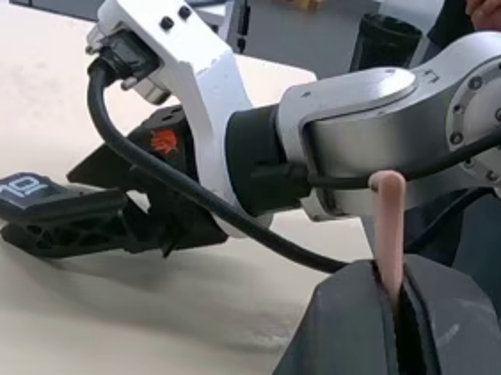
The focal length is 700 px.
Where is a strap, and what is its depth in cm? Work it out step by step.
Position in the image: (388, 228)
Edge pixels: (388, 171), (388, 295)
Size in pixels = 295 - 171 = 124 px
Actual size ≈ 1.5 cm
Distance from the camera = focal length × actual size / size in pixels = 700 × 1.5 / 124 = 8.5 cm
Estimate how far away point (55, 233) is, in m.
0.316
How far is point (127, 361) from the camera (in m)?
0.287
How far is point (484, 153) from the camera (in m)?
0.281
